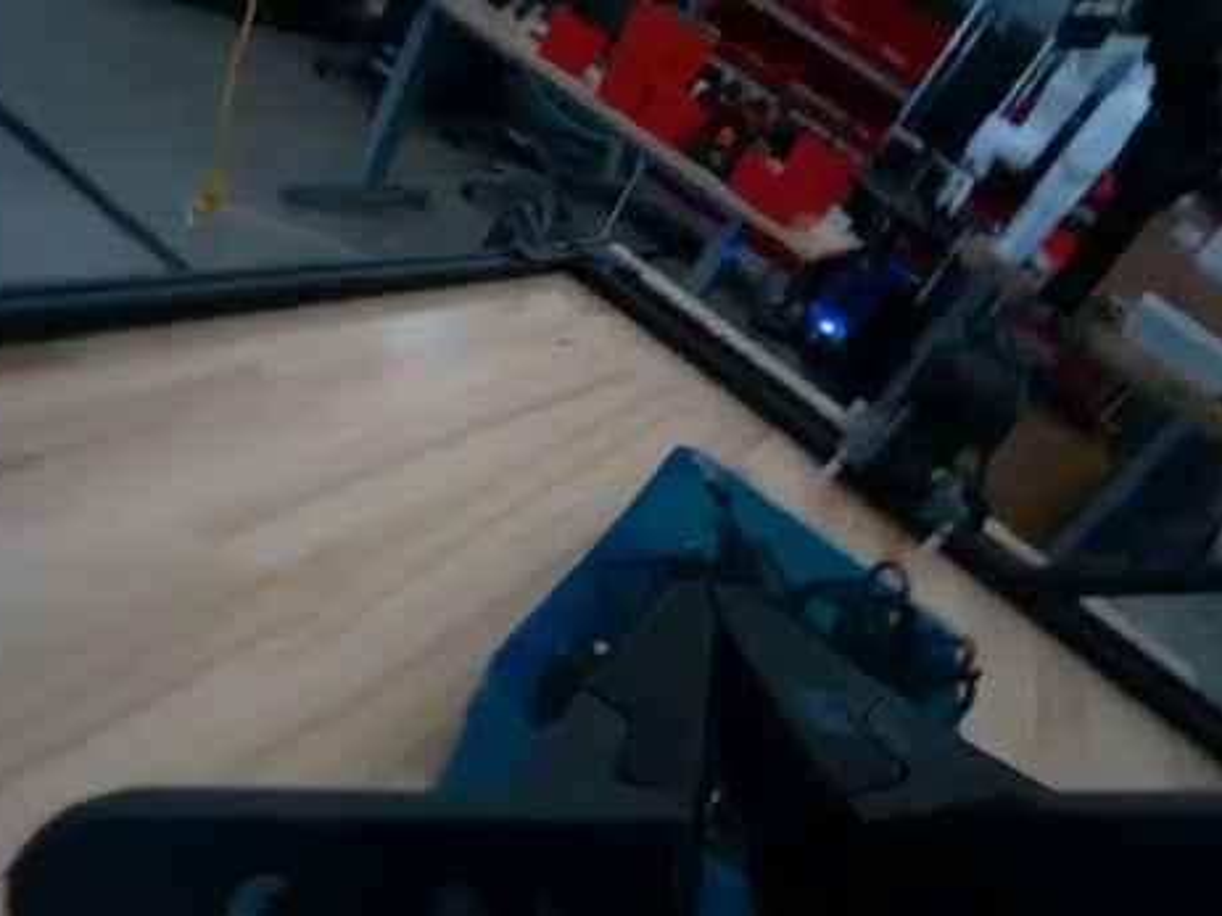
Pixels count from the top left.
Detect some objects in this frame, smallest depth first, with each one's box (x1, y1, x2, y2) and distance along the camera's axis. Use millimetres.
1. red storage bin: [781, 135, 855, 216]; 2256 mm
2. red storage bin: [731, 150, 794, 227]; 2266 mm
3. red storage bin: [639, 87, 707, 148]; 2338 mm
4. red storage bin: [596, 50, 652, 116]; 2345 mm
5. wooden workbench: [433, 0, 858, 261]; 2356 mm
6. yellow hanging cord: [190, 0, 261, 222]; 2489 mm
7. black office chair: [462, 71, 633, 232]; 3786 mm

